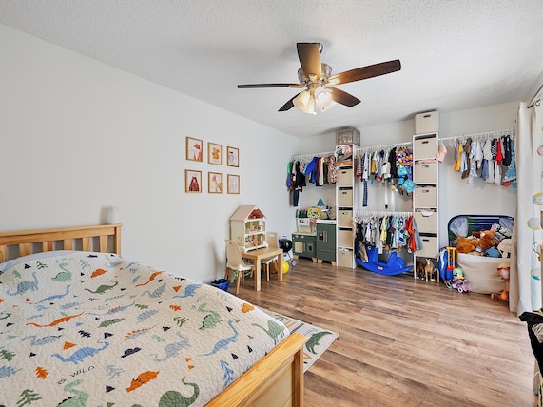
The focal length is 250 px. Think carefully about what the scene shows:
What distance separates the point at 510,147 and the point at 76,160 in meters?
4.98

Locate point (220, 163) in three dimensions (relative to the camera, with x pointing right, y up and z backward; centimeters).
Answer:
(-74, 58, -362)

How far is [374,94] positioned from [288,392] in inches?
126

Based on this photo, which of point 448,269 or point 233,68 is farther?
point 448,269

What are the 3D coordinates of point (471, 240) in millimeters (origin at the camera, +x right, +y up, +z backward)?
(2752, -507, -3580)

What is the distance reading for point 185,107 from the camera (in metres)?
3.17

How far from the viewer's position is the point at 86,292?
1658 mm

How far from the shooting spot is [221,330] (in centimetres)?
116

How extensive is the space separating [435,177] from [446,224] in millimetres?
785

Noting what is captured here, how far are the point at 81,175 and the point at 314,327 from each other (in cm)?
257

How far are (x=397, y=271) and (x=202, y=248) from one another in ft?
9.76

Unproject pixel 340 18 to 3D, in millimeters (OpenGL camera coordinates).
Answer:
(500, 1342, -1860)

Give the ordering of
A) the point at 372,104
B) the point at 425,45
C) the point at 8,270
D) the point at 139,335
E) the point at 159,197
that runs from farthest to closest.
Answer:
the point at 372,104, the point at 159,197, the point at 425,45, the point at 8,270, the point at 139,335

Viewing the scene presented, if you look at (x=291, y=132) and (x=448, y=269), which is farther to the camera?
(x=291, y=132)

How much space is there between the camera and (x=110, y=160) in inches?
98.3

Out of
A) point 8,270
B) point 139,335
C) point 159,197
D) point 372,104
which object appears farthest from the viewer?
point 372,104

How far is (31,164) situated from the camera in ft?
6.63

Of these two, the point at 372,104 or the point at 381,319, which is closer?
the point at 381,319

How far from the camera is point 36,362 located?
3.02ft

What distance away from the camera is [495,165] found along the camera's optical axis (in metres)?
3.49

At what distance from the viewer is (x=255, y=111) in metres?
3.75

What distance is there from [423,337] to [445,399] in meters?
0.74

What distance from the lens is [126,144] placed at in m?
2.62
